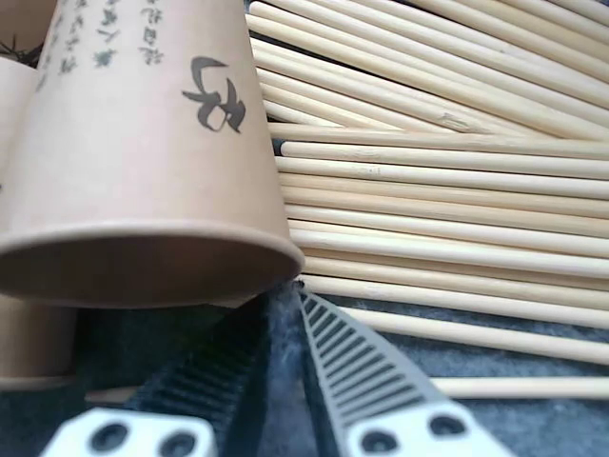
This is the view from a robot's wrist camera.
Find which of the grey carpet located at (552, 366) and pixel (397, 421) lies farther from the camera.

grey carpet located at (552, 366)

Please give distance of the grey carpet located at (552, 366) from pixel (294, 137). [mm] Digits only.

108

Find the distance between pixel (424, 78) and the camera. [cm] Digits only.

14.4

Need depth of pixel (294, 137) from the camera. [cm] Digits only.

15.0

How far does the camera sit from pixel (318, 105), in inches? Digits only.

5.9

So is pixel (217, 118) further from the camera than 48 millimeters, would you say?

yep

